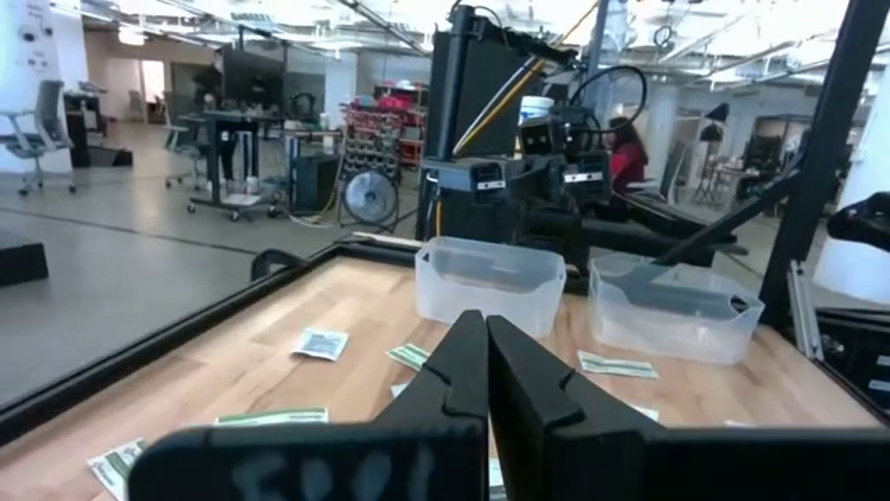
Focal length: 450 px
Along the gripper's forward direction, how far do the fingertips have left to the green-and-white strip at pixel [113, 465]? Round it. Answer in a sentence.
The fingertips would come level with the green-and-white strip at pixel [113, 465] after a forward move of 0.12 metres.

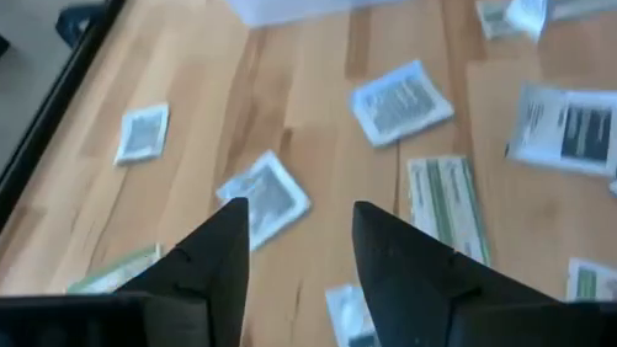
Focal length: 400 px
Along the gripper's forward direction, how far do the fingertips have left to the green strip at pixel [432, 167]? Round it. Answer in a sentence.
The fingertips would come level with the green strip at pixel [432, 167] after a forward move of 0.13 metres.

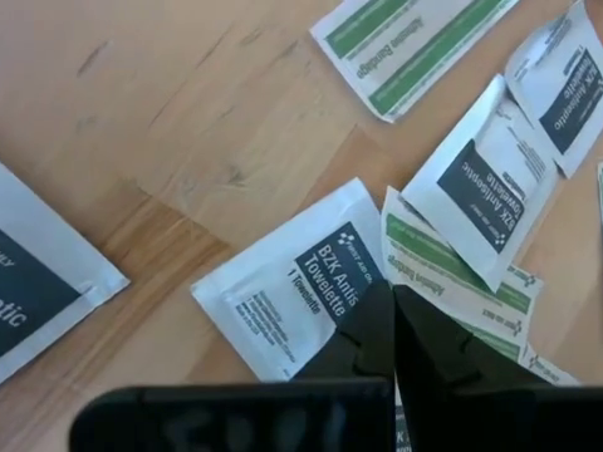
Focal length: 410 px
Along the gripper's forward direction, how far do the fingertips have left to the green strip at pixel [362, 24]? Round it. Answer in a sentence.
The fingertips would come level with the green strip at pixel [362, 24] after a forward move of 0.03 metres.

